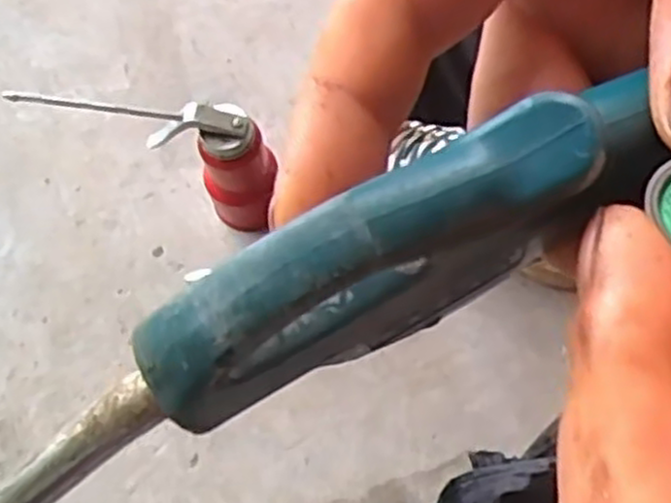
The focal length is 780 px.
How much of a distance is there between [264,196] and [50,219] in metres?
0.204

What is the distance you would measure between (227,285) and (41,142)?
680 millimetres

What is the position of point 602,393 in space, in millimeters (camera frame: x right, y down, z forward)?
(33, 17, 94)

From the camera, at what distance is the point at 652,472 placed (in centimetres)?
8.8

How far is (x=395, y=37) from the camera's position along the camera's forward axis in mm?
130

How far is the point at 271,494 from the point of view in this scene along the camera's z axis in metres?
0.608

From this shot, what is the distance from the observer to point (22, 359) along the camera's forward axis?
65.8cm

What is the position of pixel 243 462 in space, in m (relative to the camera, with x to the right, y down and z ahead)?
(-0.073, 0.168, 0.619)

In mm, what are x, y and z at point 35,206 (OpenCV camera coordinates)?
(-269, -41, 703)

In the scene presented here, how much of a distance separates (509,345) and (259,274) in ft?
1.848

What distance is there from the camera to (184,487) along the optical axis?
0.618 m

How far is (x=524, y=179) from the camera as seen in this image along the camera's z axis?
104 millimetres

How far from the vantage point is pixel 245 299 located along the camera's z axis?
0.309 feet

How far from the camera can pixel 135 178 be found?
0.701 m

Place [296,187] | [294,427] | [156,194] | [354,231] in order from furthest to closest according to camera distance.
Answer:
[156,194] → [294,427] → [296,187] → [354,231]

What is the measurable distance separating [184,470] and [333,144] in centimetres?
54.7

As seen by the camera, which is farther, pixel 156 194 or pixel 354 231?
pixel 156 194

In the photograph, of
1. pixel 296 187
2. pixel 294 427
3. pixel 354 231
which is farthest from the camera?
pixel 294 427

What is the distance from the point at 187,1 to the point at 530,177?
2.360 feet

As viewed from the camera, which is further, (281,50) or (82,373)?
(281,50)

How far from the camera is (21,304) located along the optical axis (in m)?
0.677

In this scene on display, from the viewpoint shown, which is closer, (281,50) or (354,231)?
(354,231)

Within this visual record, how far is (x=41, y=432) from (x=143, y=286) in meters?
0.146
